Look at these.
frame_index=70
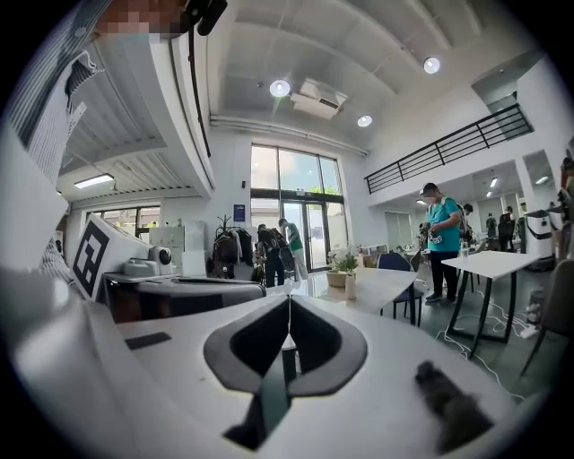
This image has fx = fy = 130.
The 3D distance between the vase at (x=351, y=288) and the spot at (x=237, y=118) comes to 15.5 feet.
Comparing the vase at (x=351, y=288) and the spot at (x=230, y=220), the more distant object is the spot at (x=230, y=220).
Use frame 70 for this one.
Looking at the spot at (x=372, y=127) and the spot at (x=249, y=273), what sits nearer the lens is the spot at (x=249, y=273).
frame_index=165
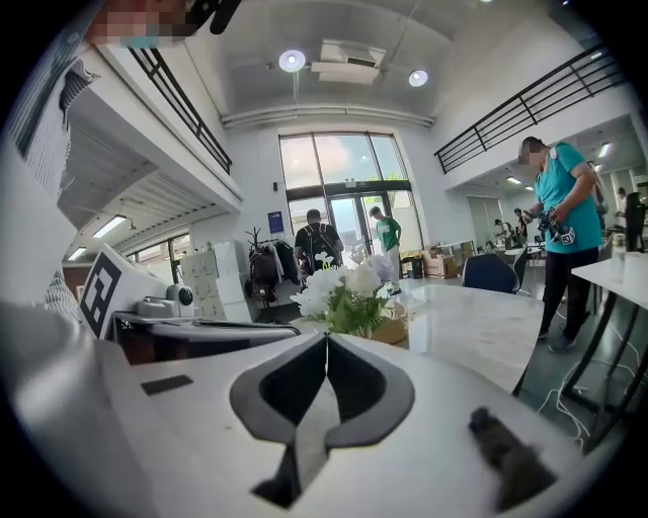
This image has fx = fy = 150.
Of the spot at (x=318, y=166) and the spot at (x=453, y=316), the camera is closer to the spot at (x=453, y=316).
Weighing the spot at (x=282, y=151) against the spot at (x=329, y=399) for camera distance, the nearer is the spot at (x=329, y=399).
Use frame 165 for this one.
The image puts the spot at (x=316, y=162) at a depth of 11.5 feet.
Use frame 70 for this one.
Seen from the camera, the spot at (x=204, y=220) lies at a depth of 10.0 feet.
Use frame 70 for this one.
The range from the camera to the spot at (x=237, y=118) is 10.4 feet.
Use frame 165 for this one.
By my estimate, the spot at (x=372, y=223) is 12.2 feet from the camera.
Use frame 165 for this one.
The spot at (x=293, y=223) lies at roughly 11.3 feet from the camera.
